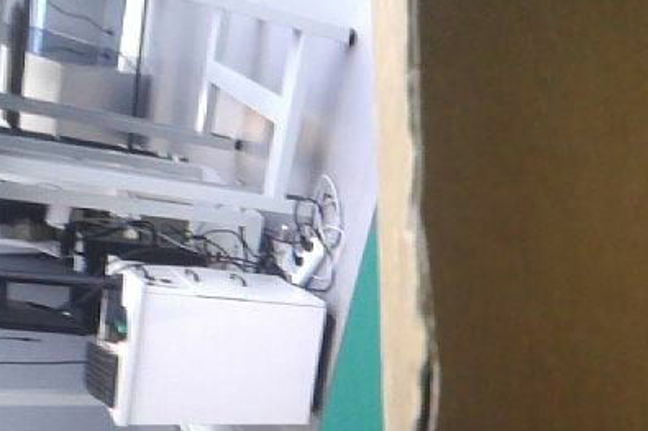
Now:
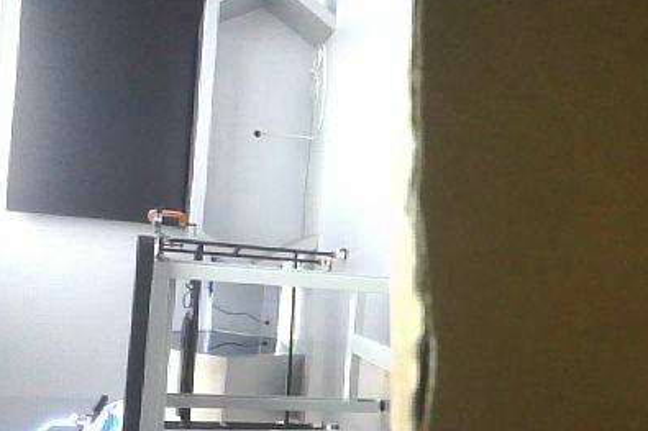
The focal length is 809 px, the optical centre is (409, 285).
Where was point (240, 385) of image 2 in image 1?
[77, 97]
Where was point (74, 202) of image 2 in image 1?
out of view
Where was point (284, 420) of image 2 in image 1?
[127, 144]
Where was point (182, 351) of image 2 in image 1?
[11, 47]
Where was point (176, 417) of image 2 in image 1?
[4, 121]
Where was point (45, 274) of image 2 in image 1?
out of view
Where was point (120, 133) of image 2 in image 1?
out of view
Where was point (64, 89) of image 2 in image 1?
out of view
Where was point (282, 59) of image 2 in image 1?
out of view
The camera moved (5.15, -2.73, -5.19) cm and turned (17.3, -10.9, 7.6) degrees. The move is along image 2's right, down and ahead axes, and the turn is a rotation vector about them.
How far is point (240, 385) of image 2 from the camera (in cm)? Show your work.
Same point in image 1: (77, 97)
Lens distortion: small
With the camera's turn undone = (77, 97) rotated by (-17.3, 10.9, -7.6) degrees = (246, 381)
Parallax in x = 246 - 240 = 6 px, too small to triangulate
Depth ≈ 427.4 cm
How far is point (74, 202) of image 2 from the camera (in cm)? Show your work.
Same point in image 1: out of view, so can't triangulate
Depth ≈ 385.7 cm
